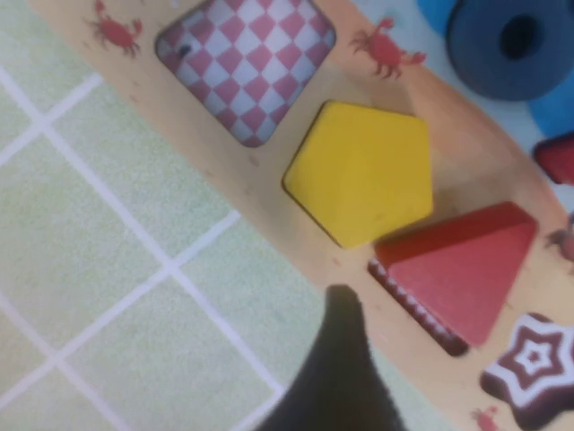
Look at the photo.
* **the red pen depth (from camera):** Not in this picture
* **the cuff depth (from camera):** No cuff in this image
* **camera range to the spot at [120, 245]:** 14.0 cm
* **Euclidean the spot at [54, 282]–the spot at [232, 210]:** 5.0 cm
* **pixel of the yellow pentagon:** [363, 171]
